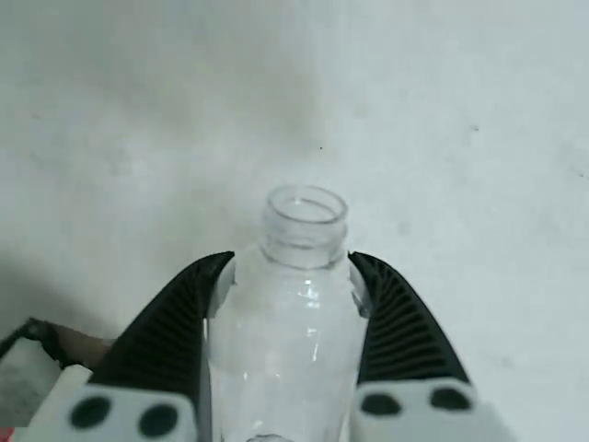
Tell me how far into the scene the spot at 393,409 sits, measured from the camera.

7.5 centimetres

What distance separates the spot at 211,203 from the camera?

16.1 centimetres

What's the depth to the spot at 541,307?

17.2 centimetres

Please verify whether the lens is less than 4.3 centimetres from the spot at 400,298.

no

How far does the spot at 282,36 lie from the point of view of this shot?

13.2 centimetres

